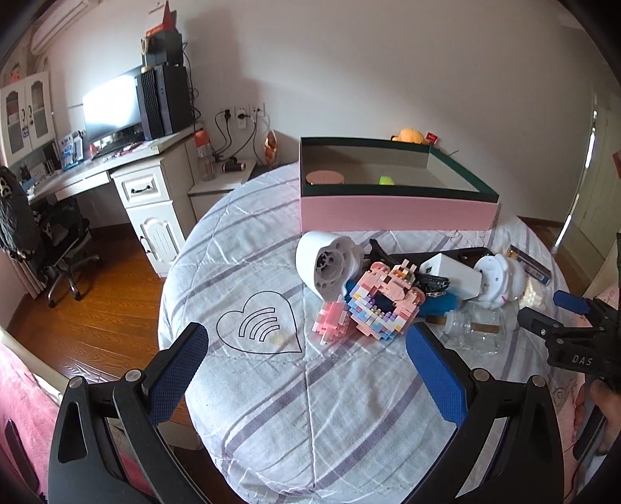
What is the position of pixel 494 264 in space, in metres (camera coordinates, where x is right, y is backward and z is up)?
(0.172, -0.167, -0.008)

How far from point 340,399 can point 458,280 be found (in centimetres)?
13.1

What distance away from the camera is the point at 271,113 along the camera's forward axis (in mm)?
1163

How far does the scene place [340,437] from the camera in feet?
0.368

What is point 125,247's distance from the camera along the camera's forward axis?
142.3 centimetres

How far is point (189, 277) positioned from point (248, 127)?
1.247m

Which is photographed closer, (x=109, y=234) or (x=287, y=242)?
(x=287, y=242)

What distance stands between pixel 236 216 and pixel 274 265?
112 millimetres

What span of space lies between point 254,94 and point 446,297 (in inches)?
53.50

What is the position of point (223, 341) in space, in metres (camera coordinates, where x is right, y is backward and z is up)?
(-0.062, -0.169, -0.066)

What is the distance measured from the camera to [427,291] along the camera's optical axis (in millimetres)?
167

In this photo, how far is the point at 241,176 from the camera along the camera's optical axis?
1131 mm

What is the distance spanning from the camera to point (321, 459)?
0.339 ft

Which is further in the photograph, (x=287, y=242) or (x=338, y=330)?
(x=287, y=242)

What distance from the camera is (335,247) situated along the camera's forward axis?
7.61 inches

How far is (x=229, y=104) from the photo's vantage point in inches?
43.68

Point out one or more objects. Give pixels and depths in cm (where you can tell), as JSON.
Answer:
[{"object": "black computer tower", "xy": [165, 101], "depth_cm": 78.5}, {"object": "glass-door cabinet", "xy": [25, 113]}, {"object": "white desk", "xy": [117, 171], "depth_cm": 77.5}, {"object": "lit monitor", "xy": [111, 107]}, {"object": "black office chair", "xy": [43, 229]}]

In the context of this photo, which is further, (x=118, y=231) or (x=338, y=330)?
(x=118, y=231)
